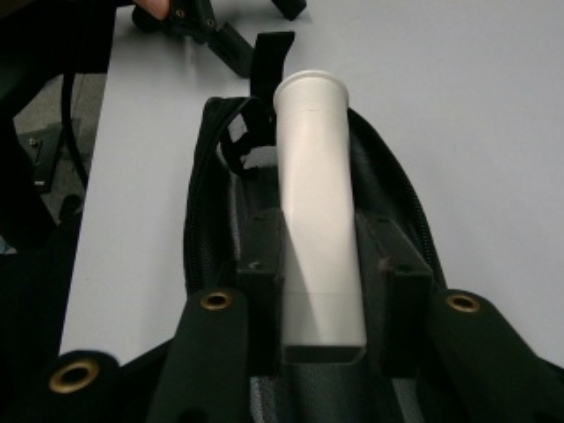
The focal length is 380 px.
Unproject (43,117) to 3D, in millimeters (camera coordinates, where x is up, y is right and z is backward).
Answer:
(383, -969, -1533)

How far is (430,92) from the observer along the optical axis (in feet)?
0.89

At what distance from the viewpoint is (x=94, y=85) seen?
1.63m

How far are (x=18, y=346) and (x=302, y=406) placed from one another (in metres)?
0.23

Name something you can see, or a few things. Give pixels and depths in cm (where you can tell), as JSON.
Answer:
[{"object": "white tube", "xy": [312, 219], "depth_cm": 10.6}, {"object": "black zip case", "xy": [210, 219]}]

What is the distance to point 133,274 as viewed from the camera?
0.21m

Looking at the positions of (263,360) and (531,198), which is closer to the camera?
(263,360)

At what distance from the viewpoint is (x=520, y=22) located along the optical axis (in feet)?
1.02

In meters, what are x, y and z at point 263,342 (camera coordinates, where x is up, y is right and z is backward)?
(-0.027, -0.004, -0.077)

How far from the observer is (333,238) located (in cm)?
10.1

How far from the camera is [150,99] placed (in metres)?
0.30

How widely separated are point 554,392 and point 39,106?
1917 mm

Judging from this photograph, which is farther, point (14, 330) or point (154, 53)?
point (154, 53)

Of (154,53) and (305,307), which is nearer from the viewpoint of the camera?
(305,307)

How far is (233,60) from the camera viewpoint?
291 millimetres

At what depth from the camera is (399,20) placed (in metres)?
0.33

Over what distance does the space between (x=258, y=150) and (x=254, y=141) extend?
0.01 meters

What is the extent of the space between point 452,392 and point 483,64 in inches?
11.46
